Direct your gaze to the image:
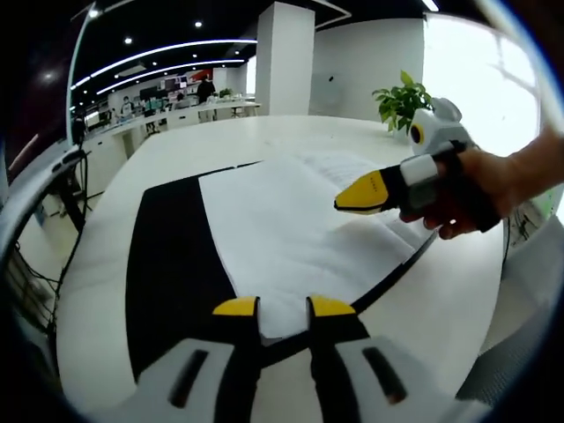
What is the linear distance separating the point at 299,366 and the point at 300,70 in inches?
125.09

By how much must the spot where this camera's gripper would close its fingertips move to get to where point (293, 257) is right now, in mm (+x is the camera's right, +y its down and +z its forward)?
(5, -14, 58)

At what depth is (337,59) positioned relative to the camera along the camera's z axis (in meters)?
2.386

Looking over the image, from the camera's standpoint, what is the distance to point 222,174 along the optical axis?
1.025ft

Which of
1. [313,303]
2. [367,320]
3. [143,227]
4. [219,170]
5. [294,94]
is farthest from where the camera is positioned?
[294,94]

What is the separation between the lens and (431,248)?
0.185m

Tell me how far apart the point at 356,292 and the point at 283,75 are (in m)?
2.955

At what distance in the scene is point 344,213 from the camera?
0.225 metres

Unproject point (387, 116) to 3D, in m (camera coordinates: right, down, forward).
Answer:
(0.527, -0.484, 0.749)

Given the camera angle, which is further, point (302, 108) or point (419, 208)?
point (302, 108)

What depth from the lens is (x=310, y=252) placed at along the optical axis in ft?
0.586

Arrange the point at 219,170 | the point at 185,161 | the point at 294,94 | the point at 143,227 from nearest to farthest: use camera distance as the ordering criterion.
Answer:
the point at 143,227
the point at 219,170
the point at 185,161
the point at 294,94

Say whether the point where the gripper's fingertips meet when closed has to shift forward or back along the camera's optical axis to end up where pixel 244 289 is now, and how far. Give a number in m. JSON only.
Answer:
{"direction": "forward", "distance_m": 0.028}

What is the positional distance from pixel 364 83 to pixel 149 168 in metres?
3.065

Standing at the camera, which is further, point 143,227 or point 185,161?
point 185,161

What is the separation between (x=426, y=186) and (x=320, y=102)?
364.4 centimetres

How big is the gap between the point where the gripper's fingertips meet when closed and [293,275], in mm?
42

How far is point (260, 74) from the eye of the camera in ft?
7.753

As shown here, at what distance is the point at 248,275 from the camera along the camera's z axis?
156 millimetres

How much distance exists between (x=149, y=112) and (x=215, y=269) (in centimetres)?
565.3

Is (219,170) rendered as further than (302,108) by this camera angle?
No

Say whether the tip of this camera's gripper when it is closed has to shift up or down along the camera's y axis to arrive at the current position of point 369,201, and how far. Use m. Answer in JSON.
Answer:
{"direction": "up", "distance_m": 0.068}

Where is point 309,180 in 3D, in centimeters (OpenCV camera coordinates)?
(4.1, -5.0, 29.2)

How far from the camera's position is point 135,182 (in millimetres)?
302

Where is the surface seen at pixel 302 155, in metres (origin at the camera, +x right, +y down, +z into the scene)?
(0.040, -0.118, 0.376)

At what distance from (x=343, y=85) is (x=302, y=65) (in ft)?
2.560

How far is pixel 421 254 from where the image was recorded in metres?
0.178
